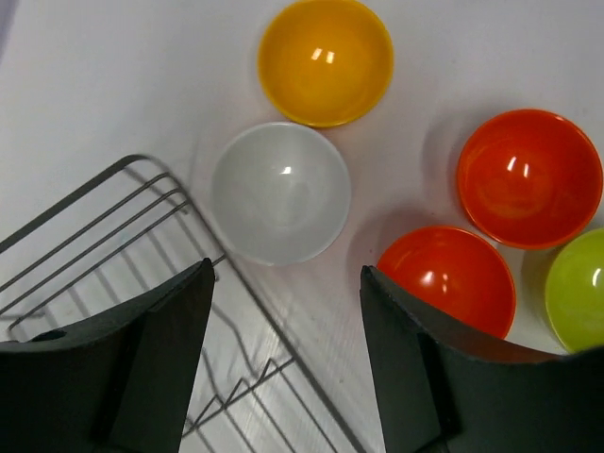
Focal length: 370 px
Query: Sliding the camera sideways to centre the orange bowl at (x=529, y=169), which way should it move, left or right?
Result: right
Query: What sign is the orange bowl at (x=529, y=169)'s horizontal offset from centre if leftward counts as positive, negative or positive?
Result: negative
